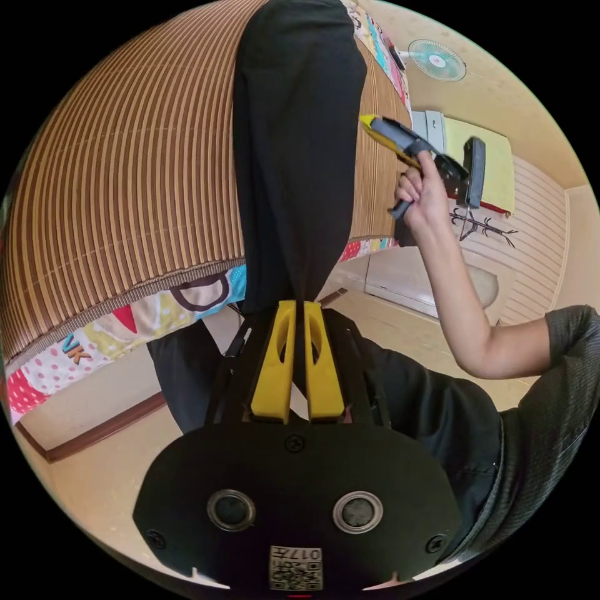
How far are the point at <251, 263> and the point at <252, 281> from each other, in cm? 3.3 centimetres
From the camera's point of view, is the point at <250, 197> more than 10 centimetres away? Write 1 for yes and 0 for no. 1
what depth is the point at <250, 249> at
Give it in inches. 10.7 inches
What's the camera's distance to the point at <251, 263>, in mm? 285 millimetres
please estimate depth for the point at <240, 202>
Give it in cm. 23.4 centimetres
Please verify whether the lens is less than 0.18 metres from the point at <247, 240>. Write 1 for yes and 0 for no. 0
